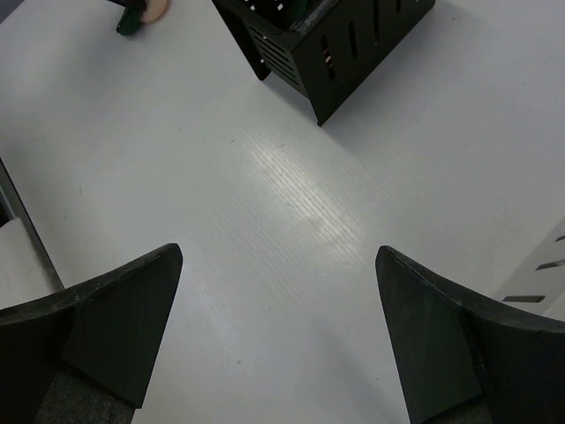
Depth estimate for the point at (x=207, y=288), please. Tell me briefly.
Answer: Approximately 377 millimetres.
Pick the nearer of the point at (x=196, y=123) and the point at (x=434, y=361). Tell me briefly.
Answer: The point at (x=434, y=361) is the nearer one.
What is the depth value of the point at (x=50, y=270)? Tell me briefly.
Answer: 439 millimetres from the camera.
